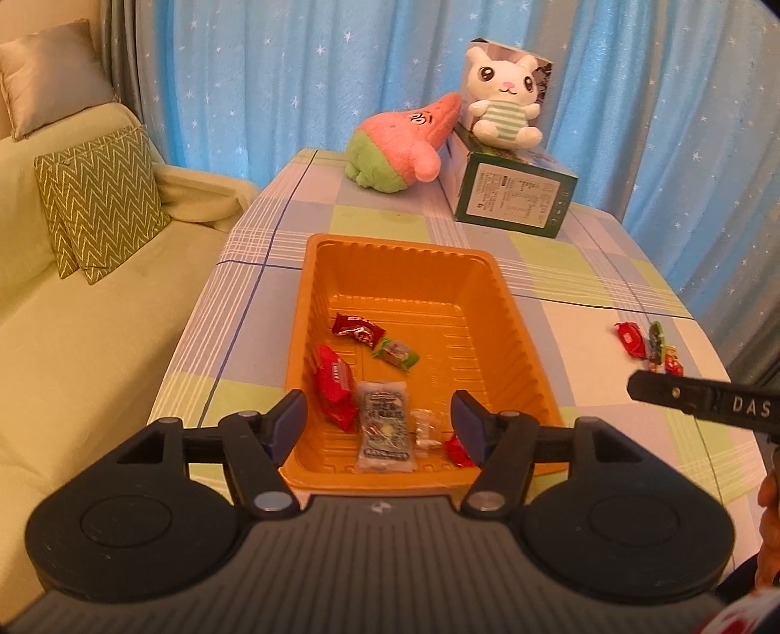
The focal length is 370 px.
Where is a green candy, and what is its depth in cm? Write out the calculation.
Position in the image: (398, 354)
Opposite edges: (377, 343), (416, 363)
Span in pixels = sqrt((416 - 377)^2 + (363 - 343)^2) = 44 px
True span: about 4.4 cm
Depth = focal length * true span / span in pixels = 370 * 4.4 / 44 = 37.0 cm
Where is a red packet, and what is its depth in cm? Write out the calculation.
Position in the image: (335, 386)
Opposite edges: (316, 390), (353, 386)
Span in pixels = sqrt((353 - 316)^2 + (390 - 386)^2) = 37 px
True span: about 2.9 cm
Depth = focal length * true span / span in pixels = 370 * 2.9 / 37 = 29.0 cm
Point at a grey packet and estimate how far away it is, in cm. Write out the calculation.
Position in the image: (383, 427)
Opposite edges: (360, 427), (409, 427)
Span in pixels = 409 - 360 = 49 px
True span: about 3.9 cm
Depth = focal length * true span / span in pixels = 370 * 3.9 / 49 = 29.4 cm
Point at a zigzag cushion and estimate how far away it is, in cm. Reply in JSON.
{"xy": [98, 200], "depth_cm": 76.5}
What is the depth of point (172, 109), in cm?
100.7
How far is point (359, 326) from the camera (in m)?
0.366
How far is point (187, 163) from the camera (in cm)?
114.9
